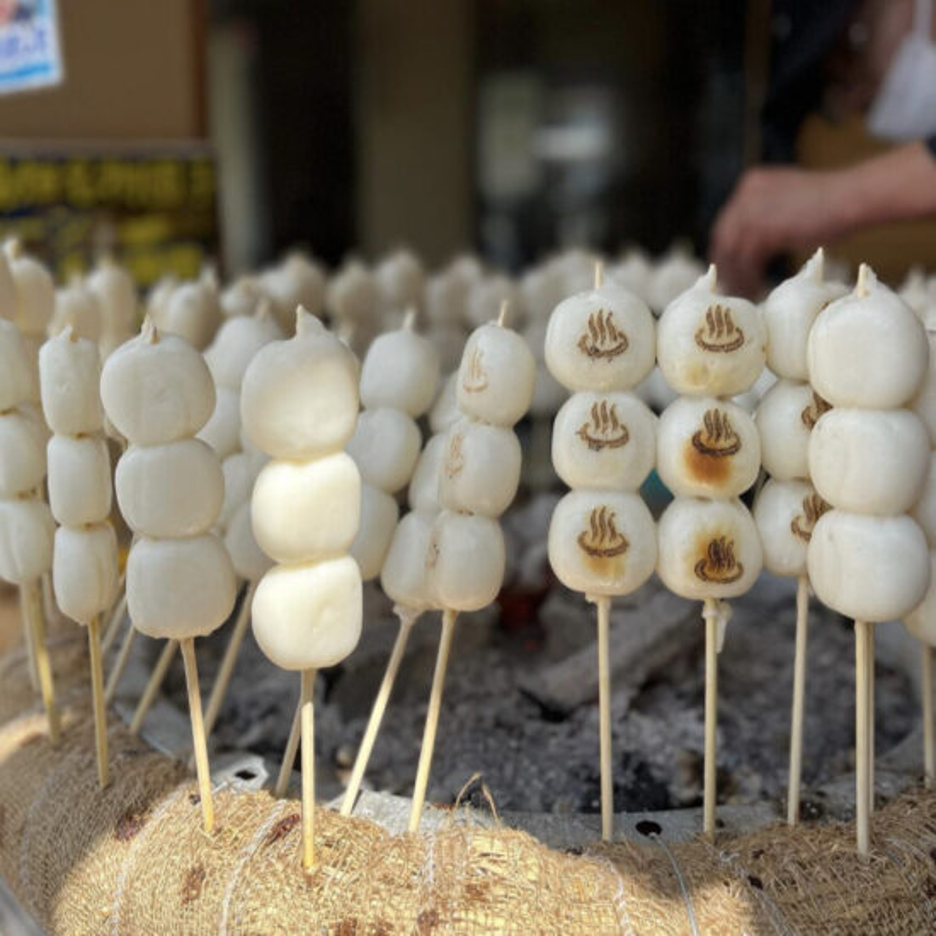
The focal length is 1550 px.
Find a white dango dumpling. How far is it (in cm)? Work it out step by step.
Position in the image: (302, 393)
Endpoints: (281, 456), (320, 322)
Span in the image = √((320 − 281)² + (456 − 322)²) = 140 px
Real span ≈ 5.1 cm
Distance from the camera = focal length × real span / span in the image = 1550 × 5.1 / 140 = 56.5 cm
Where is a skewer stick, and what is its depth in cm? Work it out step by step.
Position in the image: (799, 700)
Endpoints: (792, 824), (804, 576)
Span in the image = √((804 − 792)² + (824 − 576)²) = 248 px
Real span ≈ 10.2 cm
Distance from the camera = focal length × real span / span in the image = 1550 × 10.2 / 248 = 63.7 cm
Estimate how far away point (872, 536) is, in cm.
58.0
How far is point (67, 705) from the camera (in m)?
0.744
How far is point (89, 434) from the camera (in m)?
0.628
